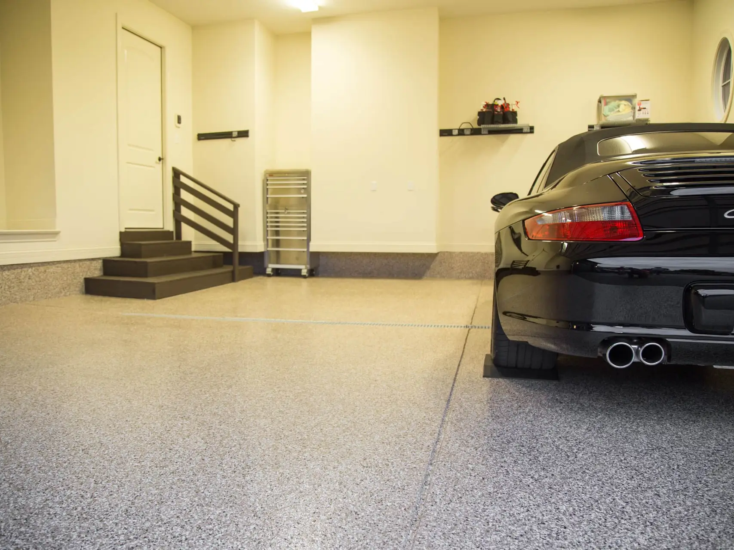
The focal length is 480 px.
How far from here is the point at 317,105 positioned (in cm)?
644

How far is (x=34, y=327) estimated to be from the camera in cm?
305

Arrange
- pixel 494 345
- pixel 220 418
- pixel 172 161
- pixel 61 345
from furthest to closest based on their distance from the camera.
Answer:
pixel 172 161 > pixel 61 345 > pixel 494 345 > pixel 220 418

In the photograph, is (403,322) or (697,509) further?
(403,322)

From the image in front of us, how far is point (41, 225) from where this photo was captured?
4519 millimetres

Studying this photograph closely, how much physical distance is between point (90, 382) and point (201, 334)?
0.99m

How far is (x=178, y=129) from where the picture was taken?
20.8 ft

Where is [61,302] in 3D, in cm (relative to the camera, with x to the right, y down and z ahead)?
(-268, 24, 411)

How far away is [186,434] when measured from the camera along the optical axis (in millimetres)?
1420

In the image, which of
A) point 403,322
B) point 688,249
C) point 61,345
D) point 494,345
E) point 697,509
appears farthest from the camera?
point 403,322

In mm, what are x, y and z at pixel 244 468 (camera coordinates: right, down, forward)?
(-310, 489, 1204)

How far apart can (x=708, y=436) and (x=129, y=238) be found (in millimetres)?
5318

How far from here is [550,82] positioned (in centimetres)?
636

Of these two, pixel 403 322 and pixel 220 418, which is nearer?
pixel 220 418

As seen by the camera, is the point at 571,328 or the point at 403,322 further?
the point at 403,322

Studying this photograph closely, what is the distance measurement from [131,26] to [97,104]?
1189 millimetres

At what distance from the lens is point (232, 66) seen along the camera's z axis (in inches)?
254

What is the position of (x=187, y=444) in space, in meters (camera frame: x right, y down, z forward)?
(-0.51, 0.48, 1.35)

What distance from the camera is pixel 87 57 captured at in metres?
4.80

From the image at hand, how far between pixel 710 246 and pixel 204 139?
645cm

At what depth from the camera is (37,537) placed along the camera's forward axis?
0.90 m

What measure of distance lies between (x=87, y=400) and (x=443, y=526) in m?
1.40

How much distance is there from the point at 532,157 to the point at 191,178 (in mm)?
4455
